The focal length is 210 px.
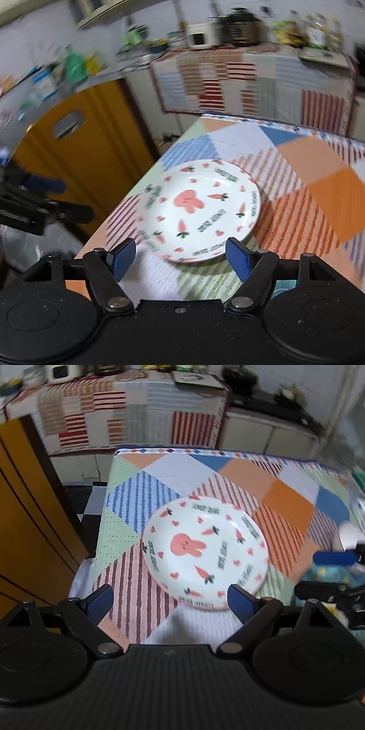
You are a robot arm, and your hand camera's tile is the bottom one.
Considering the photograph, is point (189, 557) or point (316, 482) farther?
point (316, 482)

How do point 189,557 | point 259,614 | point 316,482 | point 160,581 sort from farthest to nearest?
point 316,482, point 189,557, point 160,581, point 259,614

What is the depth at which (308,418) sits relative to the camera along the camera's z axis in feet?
3.527

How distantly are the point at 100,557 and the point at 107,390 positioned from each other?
40.17 inches

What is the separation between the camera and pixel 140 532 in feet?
1.149

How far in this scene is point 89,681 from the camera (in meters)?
0.045

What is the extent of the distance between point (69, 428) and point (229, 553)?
3.958ft

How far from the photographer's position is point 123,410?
949mm

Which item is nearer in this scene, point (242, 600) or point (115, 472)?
point (242, 600)

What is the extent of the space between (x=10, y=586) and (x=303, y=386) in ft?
6.777

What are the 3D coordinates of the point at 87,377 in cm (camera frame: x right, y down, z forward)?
(-56.8, -104.5, 87.0)

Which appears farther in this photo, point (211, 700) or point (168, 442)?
point (168, 442)

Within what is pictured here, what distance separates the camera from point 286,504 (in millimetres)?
436

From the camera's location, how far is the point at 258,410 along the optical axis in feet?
3.457

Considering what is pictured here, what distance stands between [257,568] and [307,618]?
246 mm

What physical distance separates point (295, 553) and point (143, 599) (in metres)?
0.291

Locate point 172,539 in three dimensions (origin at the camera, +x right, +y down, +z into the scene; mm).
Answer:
(-16, -14, 340)

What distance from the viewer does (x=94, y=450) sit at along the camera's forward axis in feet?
3.747

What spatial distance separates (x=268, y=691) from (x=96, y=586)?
29.5 cm

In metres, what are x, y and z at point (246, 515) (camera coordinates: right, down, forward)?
(0.113, -0.055, 0.353)

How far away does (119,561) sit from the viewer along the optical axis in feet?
1.037

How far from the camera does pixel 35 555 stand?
0.372 meters

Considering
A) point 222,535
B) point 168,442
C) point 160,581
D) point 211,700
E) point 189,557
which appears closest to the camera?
point 211,700
